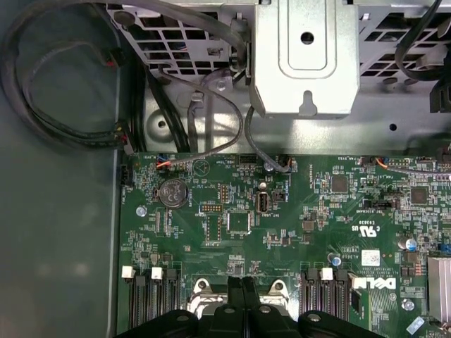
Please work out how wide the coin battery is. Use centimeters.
2.2 cm.
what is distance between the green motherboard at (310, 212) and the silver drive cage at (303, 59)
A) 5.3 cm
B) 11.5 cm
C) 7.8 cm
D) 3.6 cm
B
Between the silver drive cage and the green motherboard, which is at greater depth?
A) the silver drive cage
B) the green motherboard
B
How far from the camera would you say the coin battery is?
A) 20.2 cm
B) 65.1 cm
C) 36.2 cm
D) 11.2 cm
A
